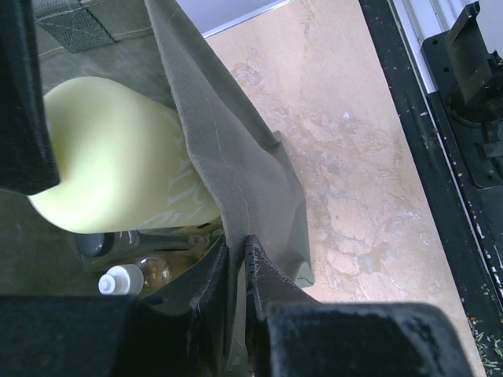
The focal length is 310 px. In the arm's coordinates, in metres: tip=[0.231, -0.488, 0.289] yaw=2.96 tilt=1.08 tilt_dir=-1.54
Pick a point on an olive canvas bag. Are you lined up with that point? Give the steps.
Olive canvas bag: pixel (236, 149)
Where the gripper would land, going straight down: (238, 242)
Gap right in the image: about -0.012 m
Gap up in the image: about 0.057 m
Image right, in the arm's axes = (cos(yaw), sin(yaw)) = (cos(2.96), sin(2.96)) = (-0.984, 0.181)
Image up, in the arm's axes = (-sin(yaw), cos(yaw)) = (-0.181, -0.984)
Move = gap right * image right + gap up * image up = -0.012 * (-0.984, 0.181) + 0.057 * (-0.181, -0.984) = (0.001, -0.058) m
Target = tip + move = (0.231, -0.488) + (0.001, -0.058) = (0.232, -0.546) m
Distance to move = sqrt(0.001^2 + (-0.058)^2) = 0.058 m
Lined up (within 0.02 m)? 0.058 >= 0.02, so no
